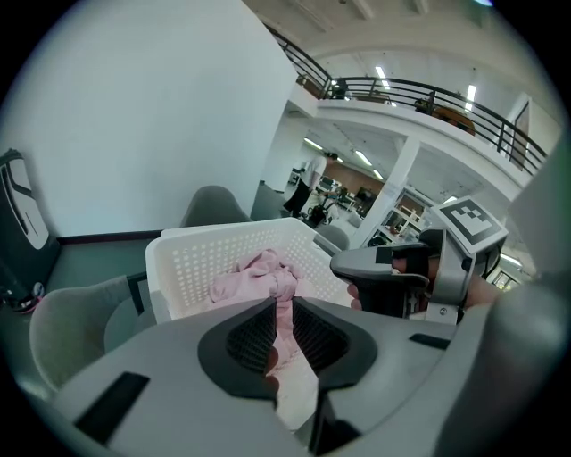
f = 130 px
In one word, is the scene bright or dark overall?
Bright
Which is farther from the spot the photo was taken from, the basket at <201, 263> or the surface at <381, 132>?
the surface at <381, 132>
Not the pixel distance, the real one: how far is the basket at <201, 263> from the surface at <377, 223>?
106.7 inches
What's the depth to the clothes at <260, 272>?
11.0 inches
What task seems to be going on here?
Handling fabric at a laundry basket
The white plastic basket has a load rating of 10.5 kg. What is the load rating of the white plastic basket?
10.5 kg
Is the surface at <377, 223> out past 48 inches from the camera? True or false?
true
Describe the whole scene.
A gripper with dark jaws reaches toward pink fabric in a white plastic basket, with a second hand-held gripper visible on the right. Grey chairs stand around the basket, and a suitcase is at the left near a plain white wall. Behind is a large indoor workspace with an upper level edged by a black railing.
